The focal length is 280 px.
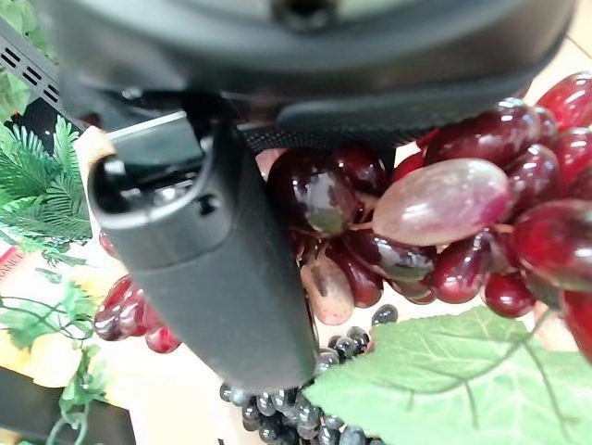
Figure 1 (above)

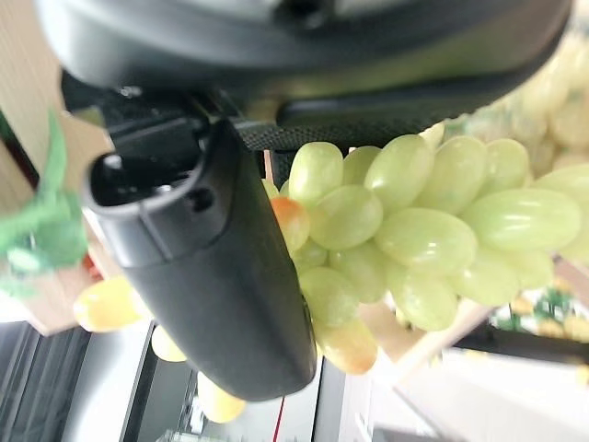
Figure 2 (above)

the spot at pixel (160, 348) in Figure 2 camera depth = 102 mm
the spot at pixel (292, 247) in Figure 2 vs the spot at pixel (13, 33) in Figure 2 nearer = The spot at pixel (292, 247) in Figure 2
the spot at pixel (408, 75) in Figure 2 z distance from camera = 51 mm
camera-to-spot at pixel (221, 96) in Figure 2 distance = 55 mm
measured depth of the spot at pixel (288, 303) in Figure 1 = 71 mm
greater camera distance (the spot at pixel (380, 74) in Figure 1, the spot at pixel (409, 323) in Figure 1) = The spot at pixel (409, 323) in Figure 1
